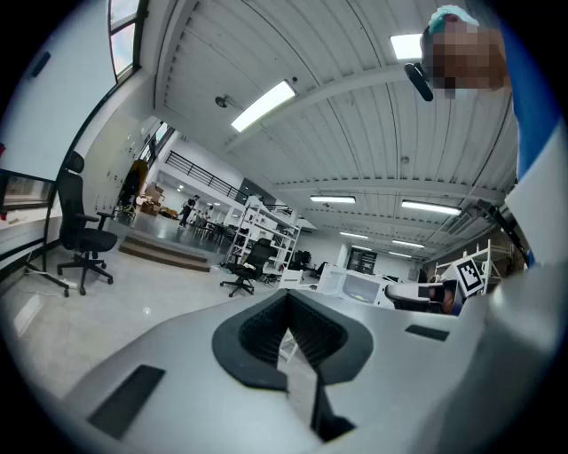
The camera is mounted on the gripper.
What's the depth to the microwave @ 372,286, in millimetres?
877

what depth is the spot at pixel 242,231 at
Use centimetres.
365.4

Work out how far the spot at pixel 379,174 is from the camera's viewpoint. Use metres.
2.214

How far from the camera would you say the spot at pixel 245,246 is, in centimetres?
319.2

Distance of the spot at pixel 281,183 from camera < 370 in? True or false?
True.

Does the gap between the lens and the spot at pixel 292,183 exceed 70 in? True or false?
True.

